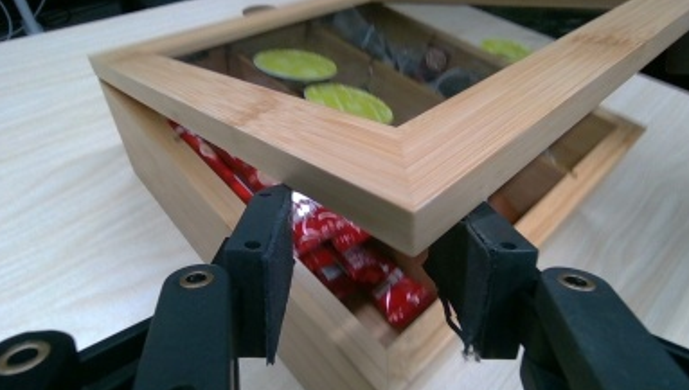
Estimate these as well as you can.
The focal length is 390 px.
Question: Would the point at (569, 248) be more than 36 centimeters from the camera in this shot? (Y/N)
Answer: N.

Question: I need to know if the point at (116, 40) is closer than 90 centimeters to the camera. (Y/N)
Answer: Y.

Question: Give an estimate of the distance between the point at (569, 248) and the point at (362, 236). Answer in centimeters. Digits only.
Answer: 15.4

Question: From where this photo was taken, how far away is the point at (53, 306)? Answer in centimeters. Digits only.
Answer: 20.0

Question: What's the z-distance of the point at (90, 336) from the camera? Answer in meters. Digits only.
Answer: 0.191

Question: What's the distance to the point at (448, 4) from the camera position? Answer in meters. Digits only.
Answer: 0.280

